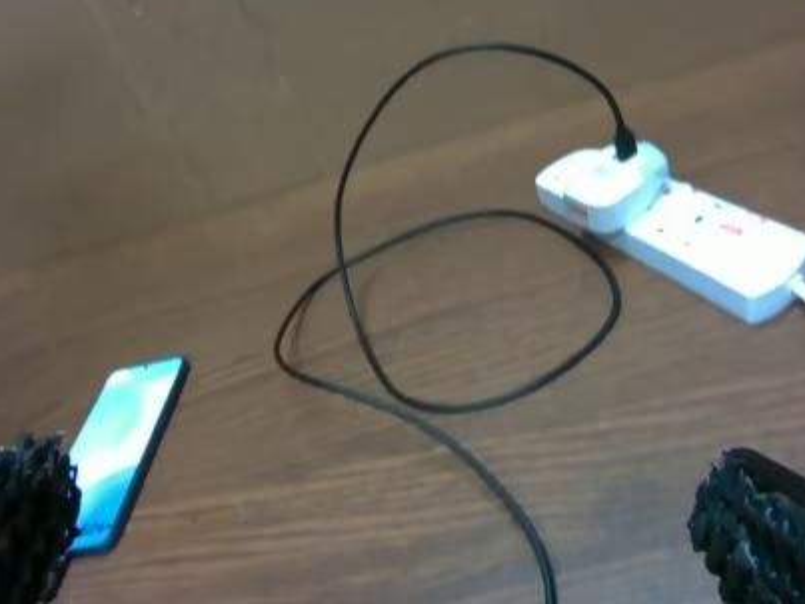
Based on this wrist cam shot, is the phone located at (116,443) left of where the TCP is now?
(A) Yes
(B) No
(A)
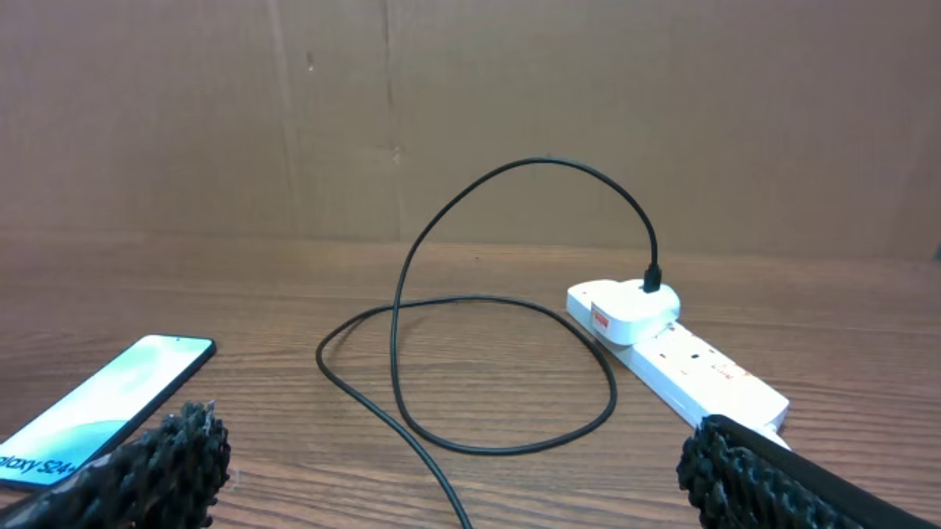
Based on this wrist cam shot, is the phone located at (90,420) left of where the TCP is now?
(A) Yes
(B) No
(A)
